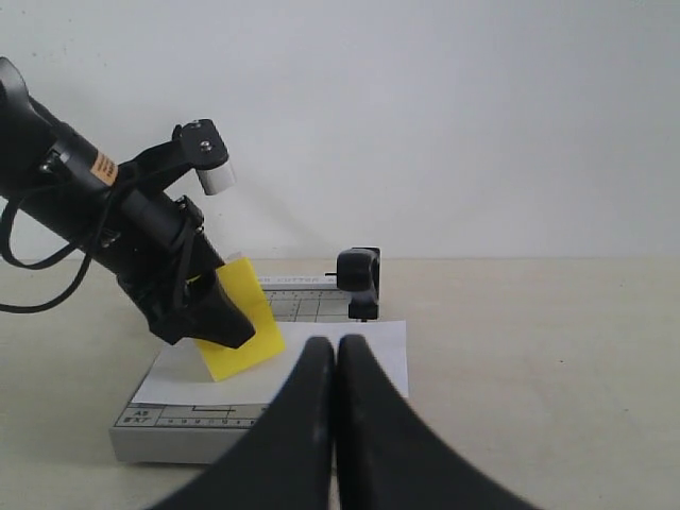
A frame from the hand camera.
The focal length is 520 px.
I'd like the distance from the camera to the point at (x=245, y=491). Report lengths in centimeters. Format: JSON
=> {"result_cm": 6.2}
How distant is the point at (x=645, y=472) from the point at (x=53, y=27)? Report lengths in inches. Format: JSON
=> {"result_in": 28.6}
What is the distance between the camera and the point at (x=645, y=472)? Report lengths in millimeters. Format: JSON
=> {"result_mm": 364}
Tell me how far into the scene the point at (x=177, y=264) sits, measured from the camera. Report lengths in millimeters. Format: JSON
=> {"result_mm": 362}
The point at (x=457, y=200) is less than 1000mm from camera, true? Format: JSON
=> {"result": true}
